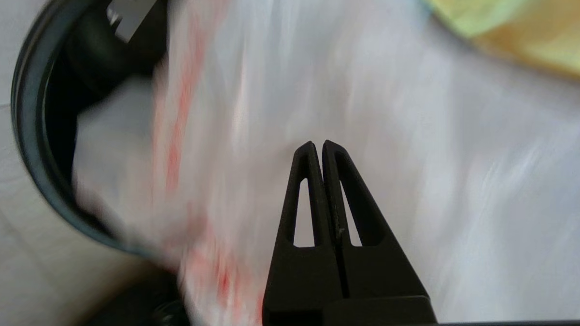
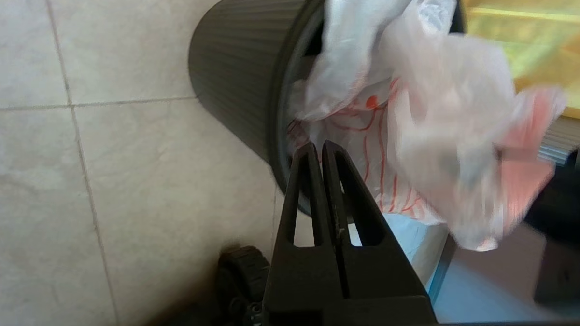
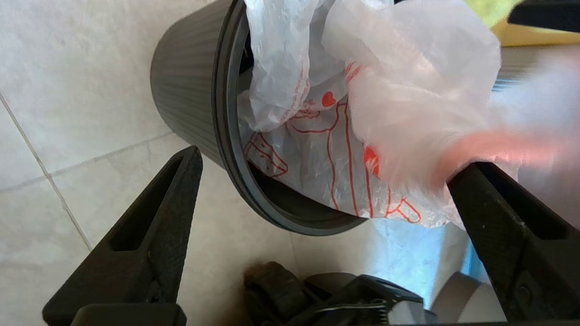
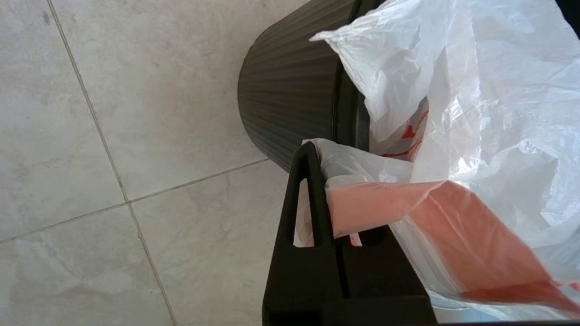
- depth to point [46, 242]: 332 mm.
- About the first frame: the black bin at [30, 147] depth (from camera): 181 mm.
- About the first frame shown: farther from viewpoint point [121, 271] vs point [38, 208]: Point [121, 271].
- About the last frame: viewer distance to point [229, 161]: 393 mm.
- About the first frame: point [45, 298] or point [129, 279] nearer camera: Point [45, 298].
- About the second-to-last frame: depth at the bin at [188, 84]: 283 mm.
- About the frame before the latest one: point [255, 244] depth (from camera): 587 mm.
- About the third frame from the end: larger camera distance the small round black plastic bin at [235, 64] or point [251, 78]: The small round black plastic bin at [235, 64].
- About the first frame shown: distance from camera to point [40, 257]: 496 mm.
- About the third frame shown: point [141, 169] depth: 432 mm.
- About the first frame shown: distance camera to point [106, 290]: 598 mm.
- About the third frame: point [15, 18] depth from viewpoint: 326 mm.
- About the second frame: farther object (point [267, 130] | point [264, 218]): Point [264, 218].
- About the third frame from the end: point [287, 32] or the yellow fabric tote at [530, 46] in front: Point [287, 32].
